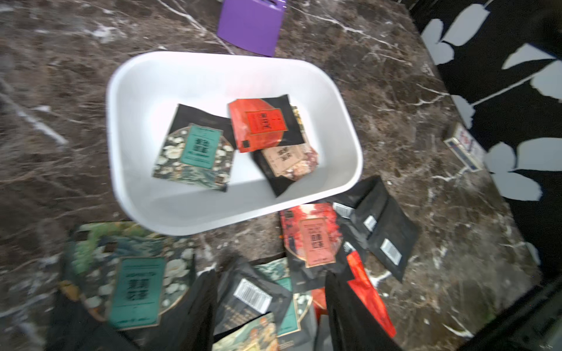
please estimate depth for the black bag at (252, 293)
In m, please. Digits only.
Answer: 0.196
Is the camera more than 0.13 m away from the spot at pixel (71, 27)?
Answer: Yes.
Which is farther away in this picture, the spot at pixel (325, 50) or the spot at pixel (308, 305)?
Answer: spot at pixel (325, 50)
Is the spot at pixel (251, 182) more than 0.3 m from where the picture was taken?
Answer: No.
